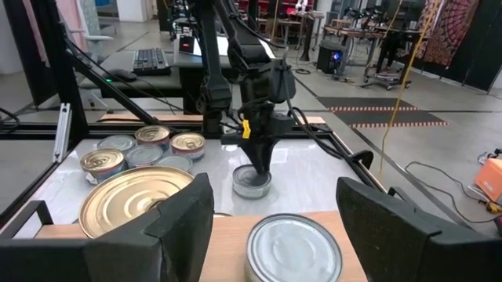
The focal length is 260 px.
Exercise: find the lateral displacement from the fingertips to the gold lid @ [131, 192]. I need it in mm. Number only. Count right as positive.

-109

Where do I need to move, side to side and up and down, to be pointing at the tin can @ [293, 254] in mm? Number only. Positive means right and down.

22, 104

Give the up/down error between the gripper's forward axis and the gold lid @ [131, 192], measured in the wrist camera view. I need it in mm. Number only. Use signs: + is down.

53

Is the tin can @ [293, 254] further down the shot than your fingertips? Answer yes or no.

Yes

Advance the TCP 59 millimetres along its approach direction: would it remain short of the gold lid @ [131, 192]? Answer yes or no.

Yes

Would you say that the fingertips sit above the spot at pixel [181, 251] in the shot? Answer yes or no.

Yes

